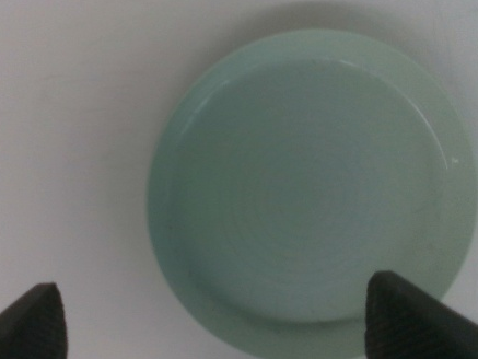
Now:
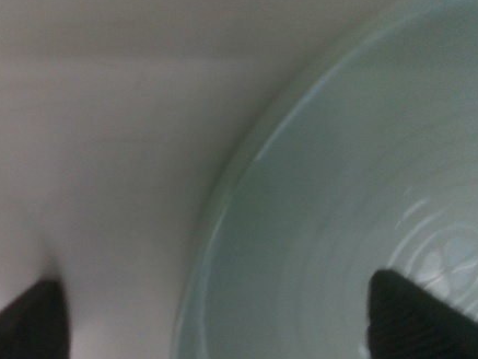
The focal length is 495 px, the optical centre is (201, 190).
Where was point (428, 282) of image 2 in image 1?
[299, 221]
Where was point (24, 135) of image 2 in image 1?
[90, 150]
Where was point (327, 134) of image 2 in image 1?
[221, 142]
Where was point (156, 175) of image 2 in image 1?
[144, 165]
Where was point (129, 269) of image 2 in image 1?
[135, 211]
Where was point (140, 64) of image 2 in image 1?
[134, 119]
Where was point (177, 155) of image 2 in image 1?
[153, 156]
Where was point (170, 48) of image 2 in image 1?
[145, 112]
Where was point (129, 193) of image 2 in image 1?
[133, 174]
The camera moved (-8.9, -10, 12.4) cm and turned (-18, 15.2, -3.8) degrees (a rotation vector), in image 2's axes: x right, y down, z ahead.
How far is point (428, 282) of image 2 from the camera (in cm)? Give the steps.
In image 1: (299, 221)
Lens distortion: small
Without the rotation = (299, 221) rotated by (18, -15.2, 3.8) degrees = (169, 65)
Disparity in x = 169 - 428 = -259 px
Pixels from centre = 169 - 201 = -32 px
Depth = (focal length · move right - pixels from centre · move ahead) / disparity = (495 · (-8.9) - (-32) · 12.4) / (-259) = (-4405.5 - (-396.8)) / (-259) = -4008.7 / (-259) = 15.5 cm
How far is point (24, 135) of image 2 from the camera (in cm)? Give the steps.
In image 1: (90, 150)
Lens distortion: small
Without the rotation = (90, 150) rotated by (18, -15.2, 3.8) degrees = (-69, -45)
Disparity in y = -45 - 135 = -180 px
Pixels from centre = -45 - 190 = -235 px
Depth = (focal length · move down - pixels from centre · move ahead) / disparity = (495 · (-10) - (-235) · 12.4) / (-180) = (-4950 - (-2914)) / (-180) = -2036 / (-180) = 11.3 cm
